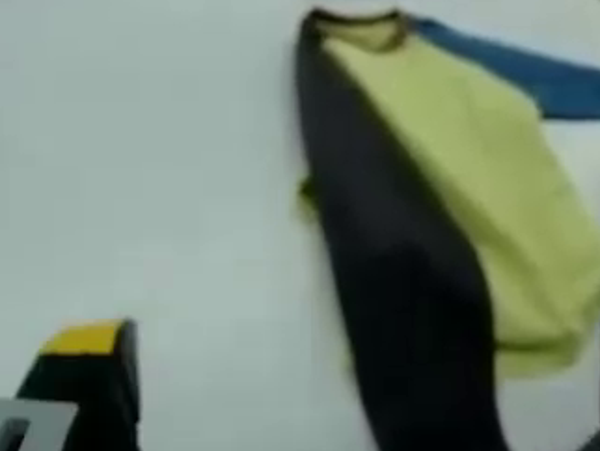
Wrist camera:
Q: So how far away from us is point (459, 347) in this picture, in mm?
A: Around 248 millimetres
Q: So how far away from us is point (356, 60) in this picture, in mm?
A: Around 370 millimetres
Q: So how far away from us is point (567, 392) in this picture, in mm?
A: Around 242 millimetres
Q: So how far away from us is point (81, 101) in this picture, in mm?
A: Around 341 millimetres
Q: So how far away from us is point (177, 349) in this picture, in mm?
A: Around 251 millimetres
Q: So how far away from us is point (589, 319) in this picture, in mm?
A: Around 259 millimetres
